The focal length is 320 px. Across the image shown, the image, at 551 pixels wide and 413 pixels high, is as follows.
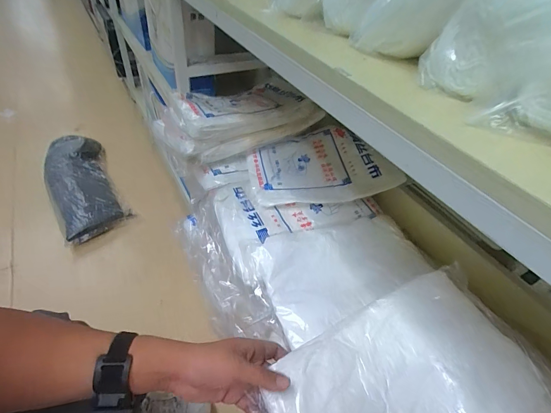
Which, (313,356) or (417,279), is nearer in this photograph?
(313,356)

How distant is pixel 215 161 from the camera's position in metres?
0.699

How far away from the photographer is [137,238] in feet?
3.831

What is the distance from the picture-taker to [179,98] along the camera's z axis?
2.452 feet

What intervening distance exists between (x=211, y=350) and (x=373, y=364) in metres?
0.207

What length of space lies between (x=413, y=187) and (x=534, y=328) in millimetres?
302

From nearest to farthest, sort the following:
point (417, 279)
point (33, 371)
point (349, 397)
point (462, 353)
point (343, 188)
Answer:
point (33, 371), point (349, 397), point (462, 353), point (417, 279), point (343, 188)

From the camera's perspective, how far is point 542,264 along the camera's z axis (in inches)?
7.36

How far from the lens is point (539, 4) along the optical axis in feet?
0.665

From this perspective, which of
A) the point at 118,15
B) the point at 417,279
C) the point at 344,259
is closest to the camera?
the point at 417,279

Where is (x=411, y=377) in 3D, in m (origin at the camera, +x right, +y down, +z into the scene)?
(0.171, 0.214, 0.397)

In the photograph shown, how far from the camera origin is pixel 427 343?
1.401 ft

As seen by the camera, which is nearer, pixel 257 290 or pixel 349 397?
pixel 349 397

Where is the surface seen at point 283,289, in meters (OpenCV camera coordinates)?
(0.014, 0.135, 0.517)

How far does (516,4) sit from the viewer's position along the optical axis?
0.211 m

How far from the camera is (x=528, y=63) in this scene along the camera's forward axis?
0.716 ft

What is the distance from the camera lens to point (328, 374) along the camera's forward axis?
39.2 centimetres

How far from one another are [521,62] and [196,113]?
57.5cm

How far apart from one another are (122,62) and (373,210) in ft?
5.755

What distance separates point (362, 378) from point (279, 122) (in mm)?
533

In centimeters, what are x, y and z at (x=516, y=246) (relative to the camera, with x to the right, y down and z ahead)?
(15.1, 2.5, 19.8)

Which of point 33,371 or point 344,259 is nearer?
point 33,371

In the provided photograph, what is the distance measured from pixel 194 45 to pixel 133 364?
849 mm
